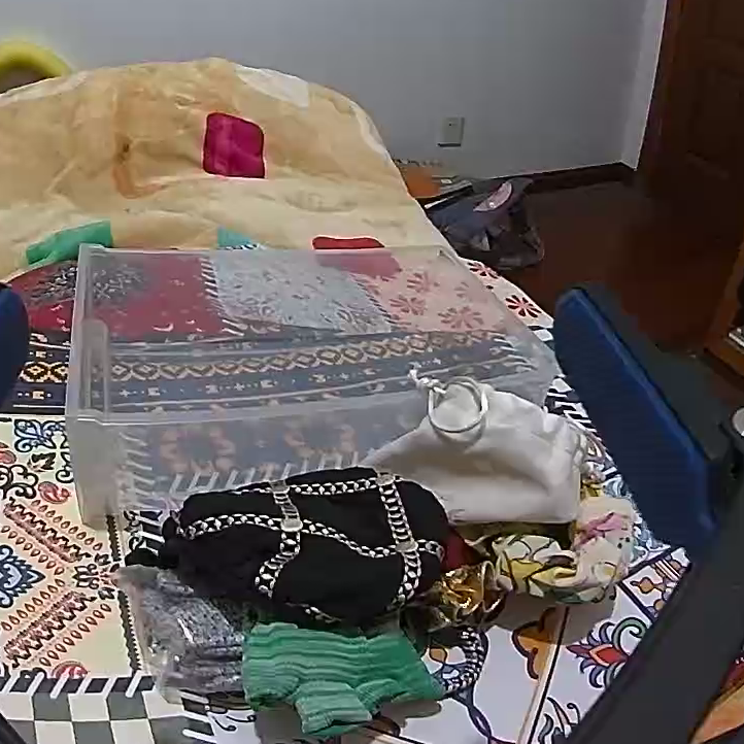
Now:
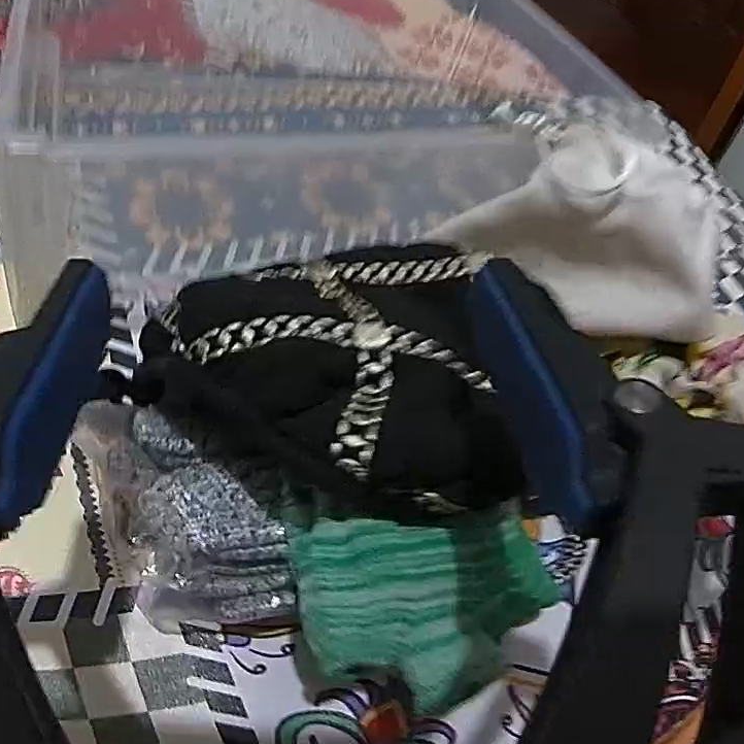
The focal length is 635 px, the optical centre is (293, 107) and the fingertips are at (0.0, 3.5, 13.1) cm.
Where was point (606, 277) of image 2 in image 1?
[482, 484]
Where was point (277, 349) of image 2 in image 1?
[233, 531]
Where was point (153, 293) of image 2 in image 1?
[175, 504]
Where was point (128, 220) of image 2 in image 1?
[159, 456]
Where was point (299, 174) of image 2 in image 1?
[285, 422]
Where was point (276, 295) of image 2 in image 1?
[242, 502]
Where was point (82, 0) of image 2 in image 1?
[124, 285]
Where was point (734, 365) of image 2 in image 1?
[598, 536]
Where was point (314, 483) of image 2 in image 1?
[251, 603]
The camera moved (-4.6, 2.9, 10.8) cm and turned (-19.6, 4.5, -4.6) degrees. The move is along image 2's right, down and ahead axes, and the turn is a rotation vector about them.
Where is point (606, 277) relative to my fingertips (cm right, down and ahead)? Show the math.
In image 1: (482, 484)
Lens distortion: large, but it mostly cancels out here
With the camera's turn undone = (482, 484) rotated by (19.6, -4.5, 4.6) degrees = (390, 238)
Shift in x = 390 − 606 = -216 px
Pixels from centre = 390 − 293 = 97 px
Depth = (focal length × move right − pixels from centre × move ahead) ÷ shift = (635 × (-4.6) − 97 × 10.8) ÷ (-216) = (-2921 − 1047.6) ÷ (-216) = -3968.6 ÷ (-216) = 18.4 cm
Right of the camera ≈ 10.2 cm
Down from the camera ≈ 5.6 cm
From the fingertips = (right, down, depth) − fingertips = (10.2, 5.6, 18.4) − (0.0, 3.5, 13.1) = (10.2, 2.1, 5.3) cm
Is that point where the fingertips would close? no
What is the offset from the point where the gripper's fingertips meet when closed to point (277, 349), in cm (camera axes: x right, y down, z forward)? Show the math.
In image 1: (233, 531)
Lens distortion: too large to triangulate
Estimated depth ≈ 13.0 cm
Right of the camera ≈ -0.3 cm
Down from the camera ≈ 5.2 cm
From the fingertips = (right, down, depth) − fingertips = (-0.3, 5.2, 13.0) − (0.0, 3.5, 13.1) = (-0.3, 1.7, -0.1) cm
Is that point where the fingertips would close? maybe
